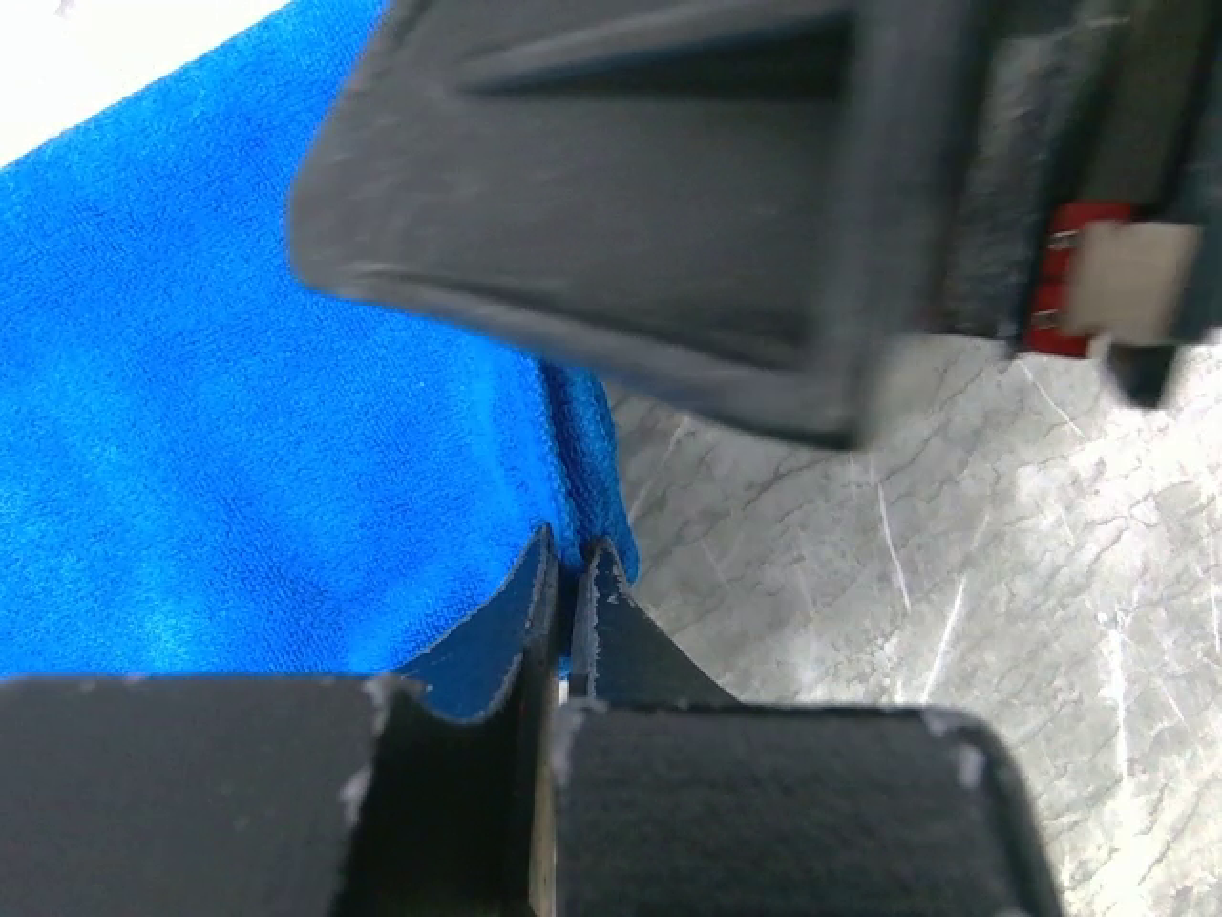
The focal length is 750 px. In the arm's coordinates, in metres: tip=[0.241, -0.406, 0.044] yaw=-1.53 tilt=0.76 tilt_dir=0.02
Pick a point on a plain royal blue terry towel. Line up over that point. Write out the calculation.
Plain royal blue terry towel: at (264, 476)
Where the gripper would land: (580, 537)
Offset right in the picture ≈ -0.070 m
Offset up in the picture ≈ 0.013 m
Picture right, in the arm's axes = (cos(yaw), sin(yaw)) = (cos(-1.53), sin(-1.53)) = (0.041, -0.999)
Picture up, in the arm's axes = (-sin(yaw), cos(yaw)) = (0.999, 0.041)
Move = offset right * picture right + offset up * picture up = -0.070 * (0.041, -0.999) + 0.013 * (0.999, 0.041) = (0.010, 0.070) m
New position = tip + move = (0.241, -0.406) + (0.010, 0.070) = (0.251, -0.336) m
Distance to move = sqrt(0.010^2 + 0.070^2) = 0.071 m
Lined up already (within 0.02 m)? 0.071 >= 0.02, so no
